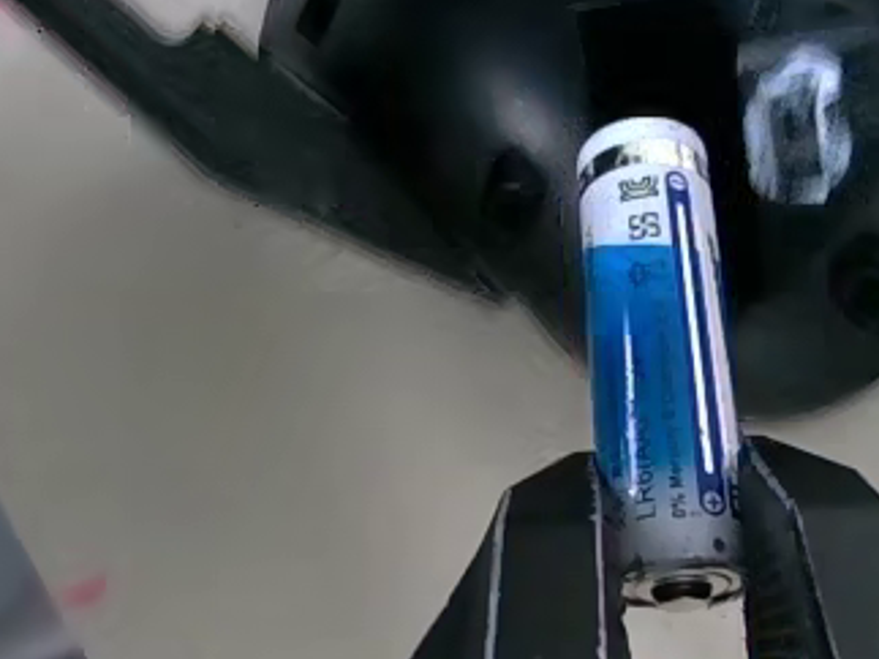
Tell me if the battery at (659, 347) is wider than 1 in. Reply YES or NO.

NO

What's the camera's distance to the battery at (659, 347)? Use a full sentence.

The distance between the lens and the battery at (659, 347) is 10.0 cm.

